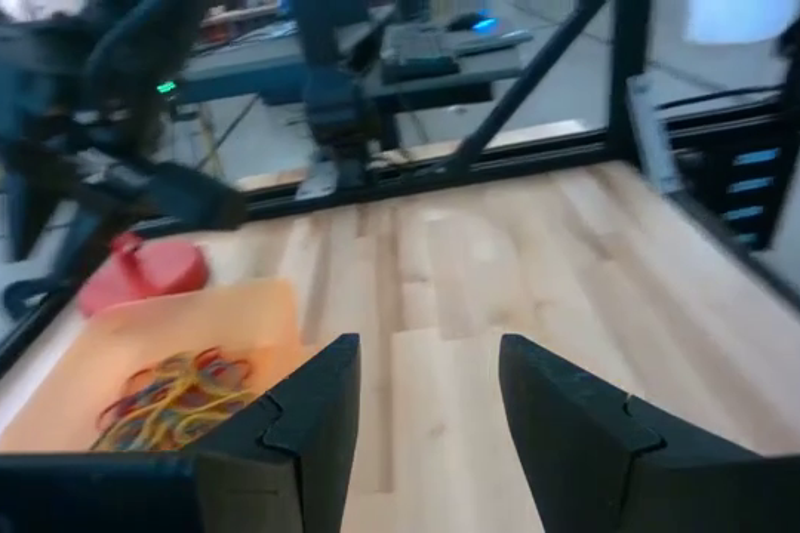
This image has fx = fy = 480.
Q: Would the gripper still be short of the orange bin at (237, 317) after advancing 60 centimetres in the direction it points?
A: No
Q: In the left-right direction, how far is the orange bin at (237, 317) from the fingers? No need to be exact.
A: 15 centimetres to the left
